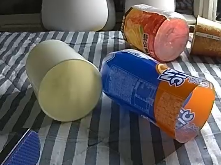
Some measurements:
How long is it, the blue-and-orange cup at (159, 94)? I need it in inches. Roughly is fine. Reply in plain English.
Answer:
The longest measurement of the blue-and-orange cup at (159, 94) is around 5 inches.
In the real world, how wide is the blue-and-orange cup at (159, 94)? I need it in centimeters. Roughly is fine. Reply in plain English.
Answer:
To fit around the blue-and-orange cup at (159, 94), the fingers should spread 6 centimeters.
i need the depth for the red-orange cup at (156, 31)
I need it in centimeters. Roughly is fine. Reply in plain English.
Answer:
Along the camera's viewing axis, the red-orange cup at (156, 31) is 38 centimeters out.
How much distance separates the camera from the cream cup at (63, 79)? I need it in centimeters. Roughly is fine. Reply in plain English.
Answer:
The z-distance from the camera to the cream cup at (63, 79) is 25 centimeters.
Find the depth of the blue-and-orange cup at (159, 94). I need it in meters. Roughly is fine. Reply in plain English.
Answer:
In camera coordinates, the blue-and-orange cup at (159, 94) has a depth of 0.23 meters.
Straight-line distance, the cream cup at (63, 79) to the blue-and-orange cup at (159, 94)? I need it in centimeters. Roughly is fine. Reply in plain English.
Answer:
The distance separating the cream cup at (63, 79) and the blue-and-orange cup at (159, 94) is roughly 10 centimeters.
